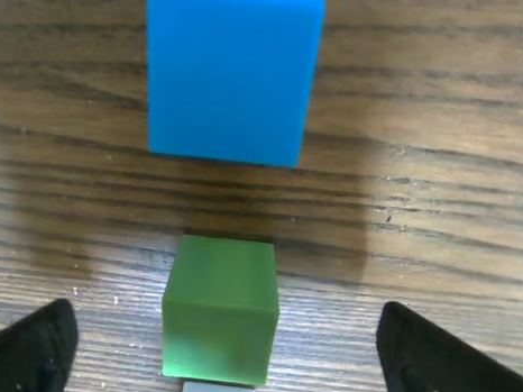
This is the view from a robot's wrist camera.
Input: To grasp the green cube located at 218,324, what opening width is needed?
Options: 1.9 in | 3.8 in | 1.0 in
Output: 1.0 in
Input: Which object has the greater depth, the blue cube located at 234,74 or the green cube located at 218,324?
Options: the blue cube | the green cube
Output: the green cube
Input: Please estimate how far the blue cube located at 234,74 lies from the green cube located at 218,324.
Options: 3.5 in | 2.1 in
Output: 2.1 in
